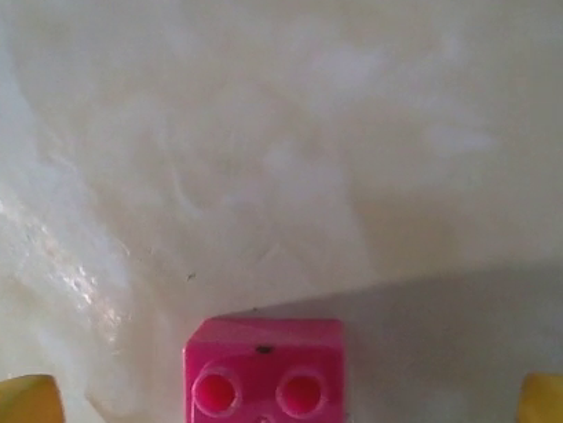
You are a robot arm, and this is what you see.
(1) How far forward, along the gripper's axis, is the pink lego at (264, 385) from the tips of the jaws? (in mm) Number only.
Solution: 10
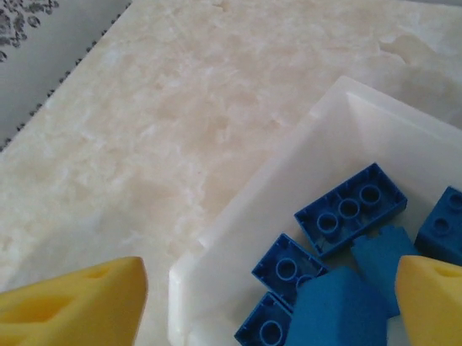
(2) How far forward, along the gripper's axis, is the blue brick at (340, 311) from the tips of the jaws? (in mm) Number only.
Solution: 31
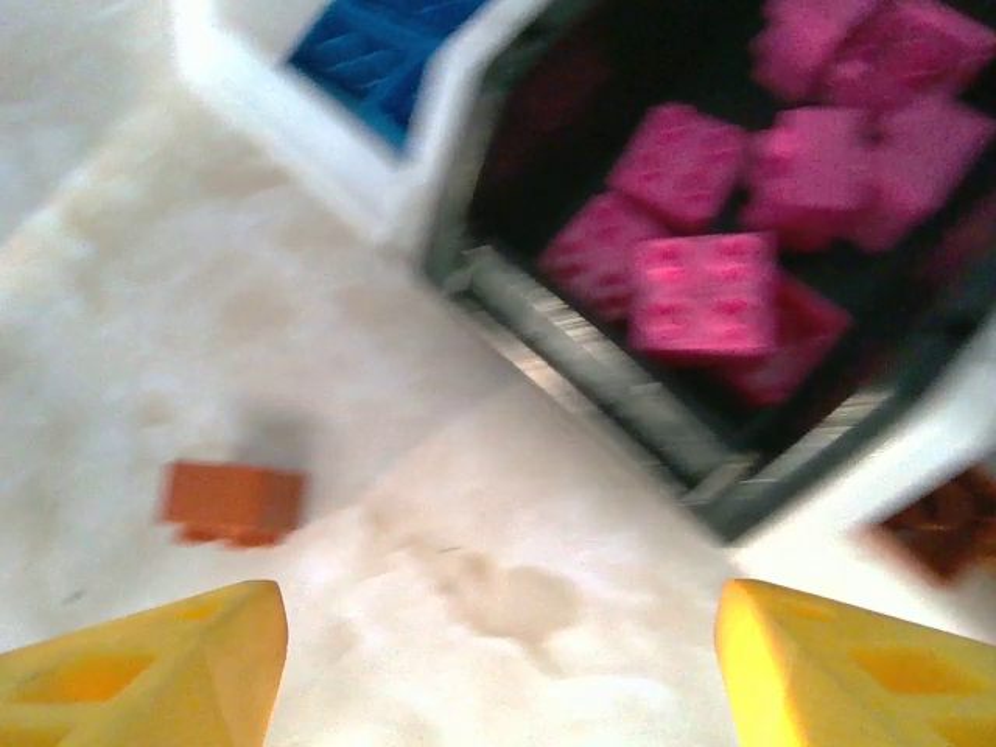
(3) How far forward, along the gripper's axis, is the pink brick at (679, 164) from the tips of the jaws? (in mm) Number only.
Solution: 132
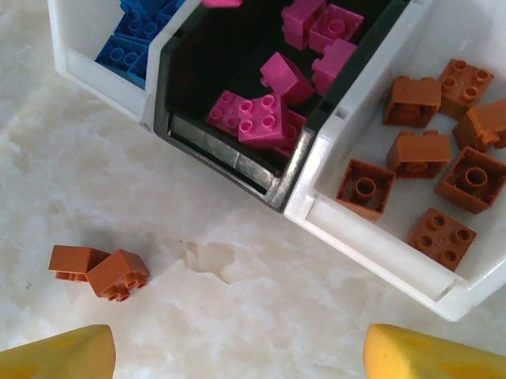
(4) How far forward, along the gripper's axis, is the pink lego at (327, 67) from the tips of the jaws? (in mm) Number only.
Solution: 208
